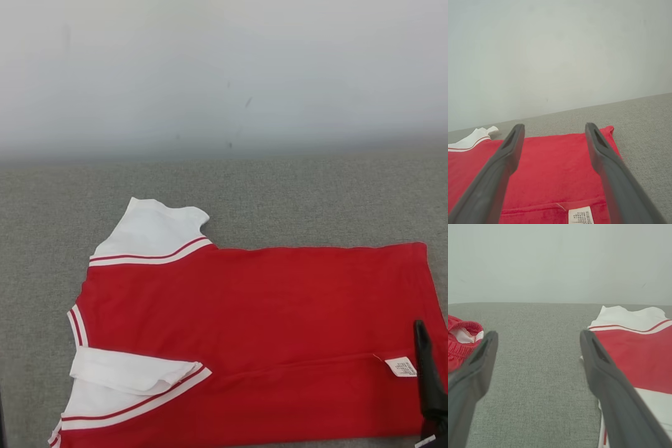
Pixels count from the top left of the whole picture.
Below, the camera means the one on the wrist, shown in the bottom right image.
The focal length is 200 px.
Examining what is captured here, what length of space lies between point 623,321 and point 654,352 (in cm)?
9.6

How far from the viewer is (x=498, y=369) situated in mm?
278

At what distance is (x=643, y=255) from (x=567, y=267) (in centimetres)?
22.2

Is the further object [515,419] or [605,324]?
[605,324]

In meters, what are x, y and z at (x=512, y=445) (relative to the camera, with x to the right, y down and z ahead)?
(-0.048, 0.111, 0.198)

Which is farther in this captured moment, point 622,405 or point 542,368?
point 542,368

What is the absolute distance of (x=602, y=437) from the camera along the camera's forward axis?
207 millimetres

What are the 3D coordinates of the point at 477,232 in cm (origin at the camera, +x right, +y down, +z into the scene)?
(-23.7, -30.1, 55.0)

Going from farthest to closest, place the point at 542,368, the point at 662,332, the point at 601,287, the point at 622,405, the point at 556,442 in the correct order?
the point at 601,287
the point at 662,332
the point at 542,368
the point at 556,442
the point at 622,405

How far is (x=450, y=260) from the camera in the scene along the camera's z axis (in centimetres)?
58.4

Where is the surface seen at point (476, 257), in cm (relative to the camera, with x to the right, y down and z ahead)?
(-25.3, -24.0, 58.5)

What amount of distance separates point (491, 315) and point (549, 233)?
31.2cm

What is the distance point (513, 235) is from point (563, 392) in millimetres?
494

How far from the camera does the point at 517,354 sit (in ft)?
0.99

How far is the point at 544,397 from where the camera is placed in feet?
0.80

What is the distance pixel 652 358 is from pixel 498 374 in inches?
8.74

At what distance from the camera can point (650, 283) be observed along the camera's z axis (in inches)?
25.60

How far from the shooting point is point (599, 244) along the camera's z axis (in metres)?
0.59

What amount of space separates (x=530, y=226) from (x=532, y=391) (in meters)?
0.49

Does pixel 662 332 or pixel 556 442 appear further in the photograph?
pixel 662 332

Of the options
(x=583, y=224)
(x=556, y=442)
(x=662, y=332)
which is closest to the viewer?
(x=556, y=442)

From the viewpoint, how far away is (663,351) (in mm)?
320

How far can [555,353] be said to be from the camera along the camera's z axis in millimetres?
307
